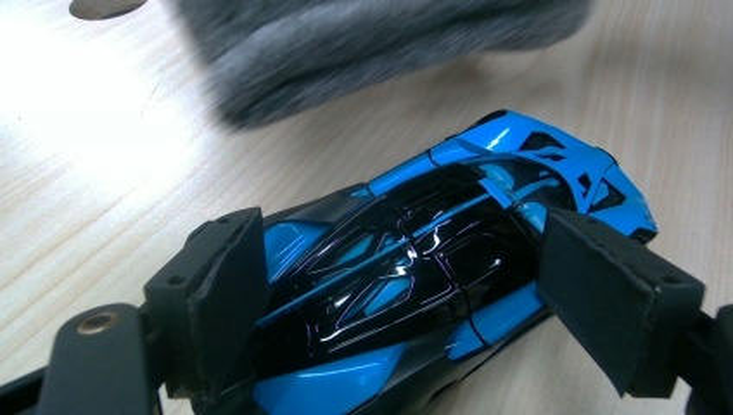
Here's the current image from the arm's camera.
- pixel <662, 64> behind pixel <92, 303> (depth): 3 inches
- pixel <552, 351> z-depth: 4 inches
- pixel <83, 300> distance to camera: 5 inches
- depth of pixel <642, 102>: 7 inches
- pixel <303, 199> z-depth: 6 inches
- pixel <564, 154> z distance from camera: 5 inches
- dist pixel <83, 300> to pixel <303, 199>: 3 inches
